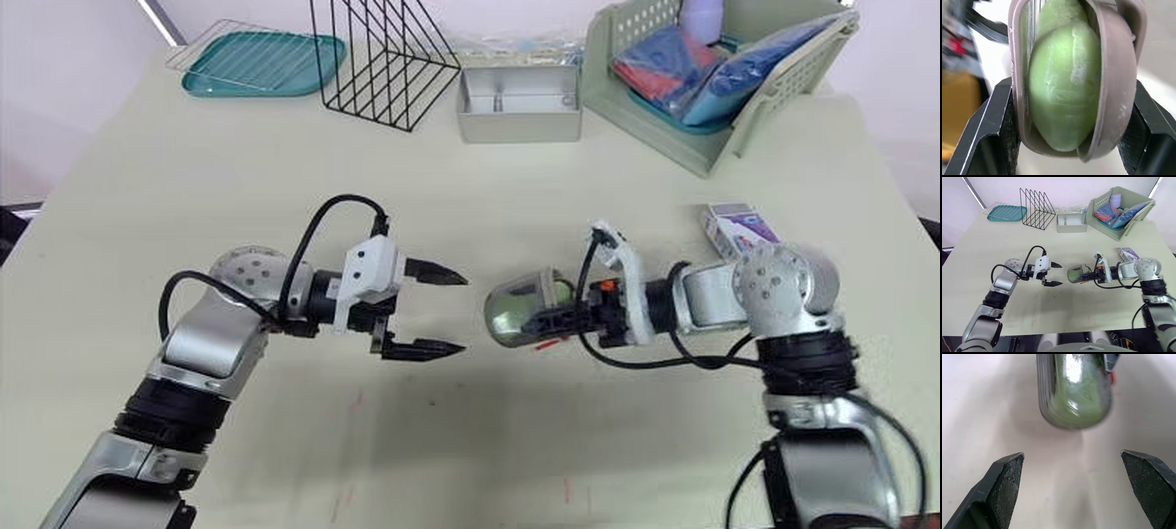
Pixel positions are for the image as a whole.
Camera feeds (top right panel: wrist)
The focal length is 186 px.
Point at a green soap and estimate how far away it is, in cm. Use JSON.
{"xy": [1065, 81], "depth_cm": 5.7}
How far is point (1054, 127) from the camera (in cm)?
6.1
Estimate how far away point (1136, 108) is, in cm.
6.4
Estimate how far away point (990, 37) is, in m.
0.168
